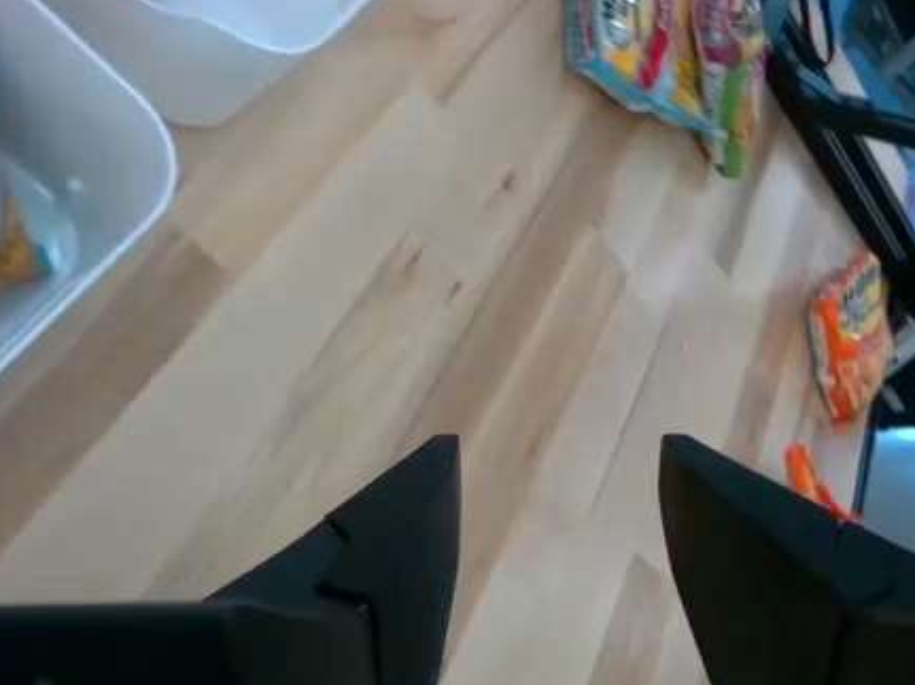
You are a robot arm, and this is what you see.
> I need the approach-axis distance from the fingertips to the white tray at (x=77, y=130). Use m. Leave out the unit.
0.106
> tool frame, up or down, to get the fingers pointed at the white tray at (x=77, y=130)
up
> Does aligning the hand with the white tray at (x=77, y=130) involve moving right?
no
